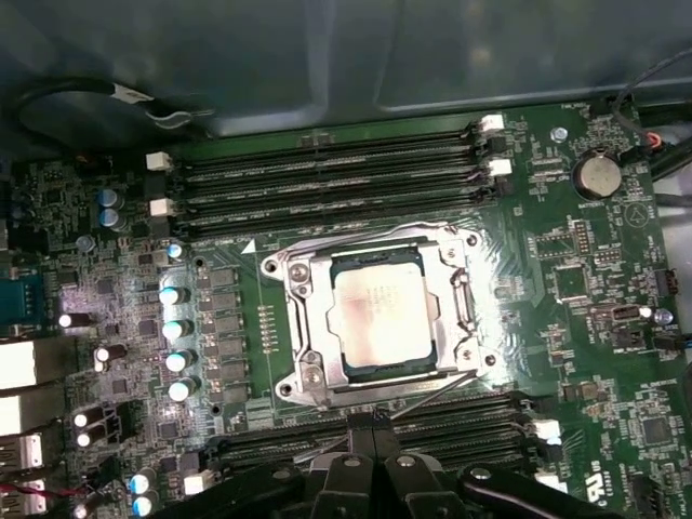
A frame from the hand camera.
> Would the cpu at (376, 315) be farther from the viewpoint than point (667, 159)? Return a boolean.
false
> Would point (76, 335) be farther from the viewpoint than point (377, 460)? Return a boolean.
true
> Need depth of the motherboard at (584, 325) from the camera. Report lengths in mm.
It's about 202 millimetres away.
